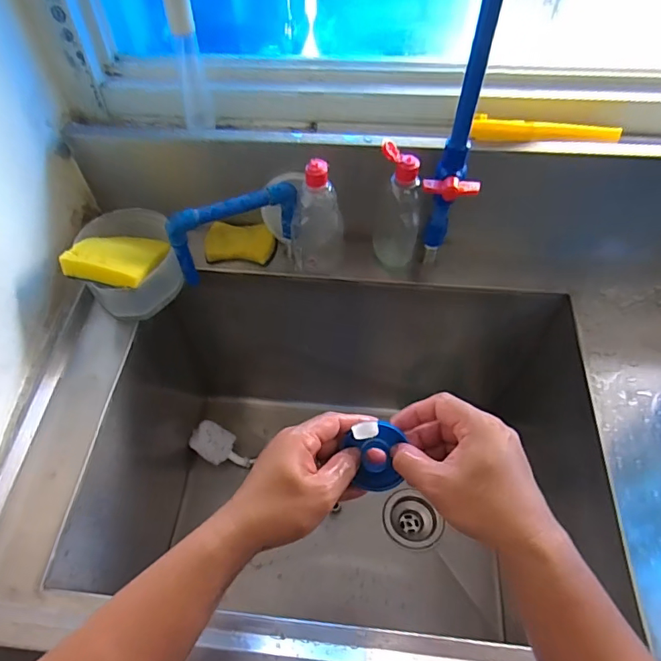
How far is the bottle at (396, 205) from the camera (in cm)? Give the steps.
Edges: (403, 152), (391, 271)
Actual span: about 16.1 cm
Span in pixels = sqrt((403 - 391)^2 + (271 - 152)^2) = 120 px
Focal length: about 470 px
Depth = focal length * actual span / span in pixels = 470 * 16.1 / 120 = 63.1 cm
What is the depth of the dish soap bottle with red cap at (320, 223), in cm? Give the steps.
Edges: (323, 159), (313, 273)
Actual span: about 15.7 cm
Span in pixels = sqrt((323 - 313)^2 + (273 - 159)^2) = 114 px
Depth = focal length * actual span / span in pixels = 470 * 15.7 / 114 = 64.7 cm
